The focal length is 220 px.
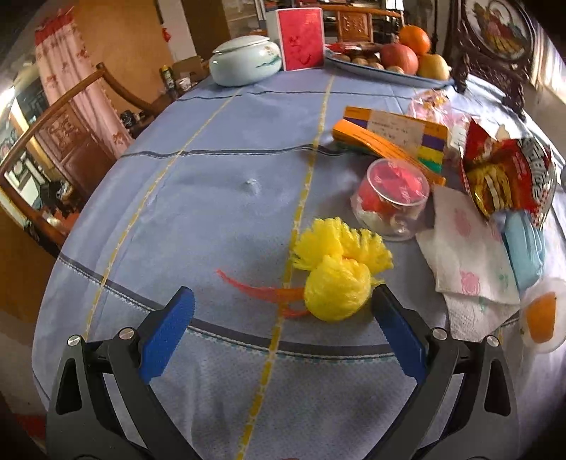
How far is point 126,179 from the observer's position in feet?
0.683

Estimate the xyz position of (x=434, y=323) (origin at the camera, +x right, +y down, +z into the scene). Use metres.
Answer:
(0.088, 0.056, 0.095)

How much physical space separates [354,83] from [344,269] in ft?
1.133

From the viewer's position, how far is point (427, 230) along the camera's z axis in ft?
0.410

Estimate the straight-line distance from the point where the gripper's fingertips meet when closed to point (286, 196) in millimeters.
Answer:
67

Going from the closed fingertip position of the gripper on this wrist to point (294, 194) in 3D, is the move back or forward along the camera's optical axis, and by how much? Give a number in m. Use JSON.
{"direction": "forward", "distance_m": 0.033}

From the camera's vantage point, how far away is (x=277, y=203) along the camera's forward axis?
16.1cm

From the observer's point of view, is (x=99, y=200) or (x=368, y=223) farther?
(x=99, y=200)

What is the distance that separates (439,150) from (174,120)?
35.0 centimetres

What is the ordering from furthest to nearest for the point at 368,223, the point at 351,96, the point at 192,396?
the point at 351,96, the point at 368,223, the point at 192,396

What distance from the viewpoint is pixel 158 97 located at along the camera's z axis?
62.19 inches

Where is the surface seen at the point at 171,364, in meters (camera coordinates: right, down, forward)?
(-0.067, 0.082, 0.098)

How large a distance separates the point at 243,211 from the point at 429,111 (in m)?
0.217

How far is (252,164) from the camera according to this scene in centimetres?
19.2

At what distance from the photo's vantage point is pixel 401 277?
0.382 feet

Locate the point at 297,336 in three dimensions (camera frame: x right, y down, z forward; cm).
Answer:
(0.7, 5.9, 10.6)

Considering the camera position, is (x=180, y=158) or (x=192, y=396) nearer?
(x=192, y=396)

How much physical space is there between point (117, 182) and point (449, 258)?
1.091ft

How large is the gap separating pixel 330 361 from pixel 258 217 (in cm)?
10.6

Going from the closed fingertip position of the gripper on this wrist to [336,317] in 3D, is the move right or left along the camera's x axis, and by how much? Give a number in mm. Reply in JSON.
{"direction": "right", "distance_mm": 25}

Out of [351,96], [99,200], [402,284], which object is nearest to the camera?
[402,284]

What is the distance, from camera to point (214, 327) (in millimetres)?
112

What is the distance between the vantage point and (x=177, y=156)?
8.61 inches

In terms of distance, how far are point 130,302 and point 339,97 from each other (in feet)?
1.100

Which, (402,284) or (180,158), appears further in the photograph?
(180,158)

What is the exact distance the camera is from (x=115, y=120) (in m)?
1.124

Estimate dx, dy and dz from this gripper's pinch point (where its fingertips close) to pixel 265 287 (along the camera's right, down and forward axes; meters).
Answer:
(-0.011, 0.001, -0.005)
